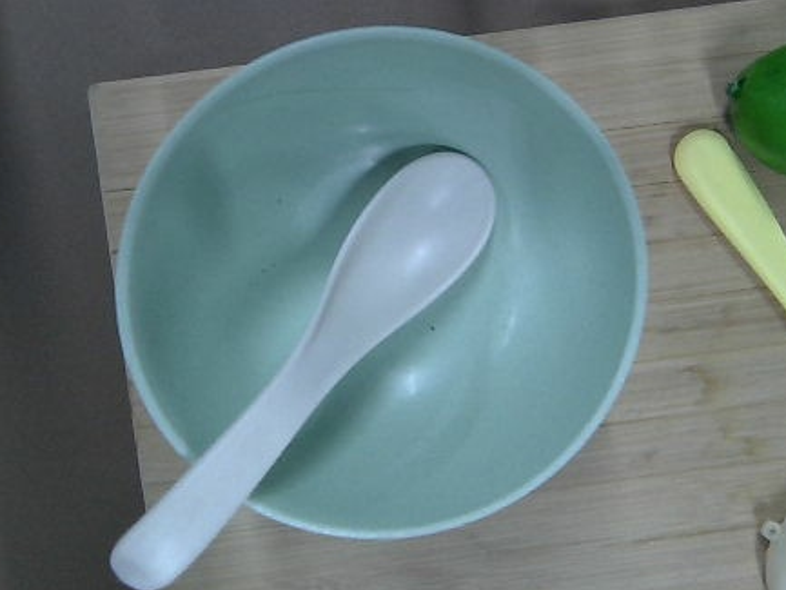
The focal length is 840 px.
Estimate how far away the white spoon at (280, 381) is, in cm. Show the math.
Real size ≈ 14.8 cm
Edge pixels: (110, 564), (481, 167)
Apparent size = √((481 − 110)² + (564 − 167)²) = 543 px
Distance = focal length × real size / apparent size = 840 × 14.8 / 543 = 22.9 cm
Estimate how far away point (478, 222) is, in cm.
25.5
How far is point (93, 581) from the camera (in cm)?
33.2
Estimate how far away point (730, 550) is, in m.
0.327
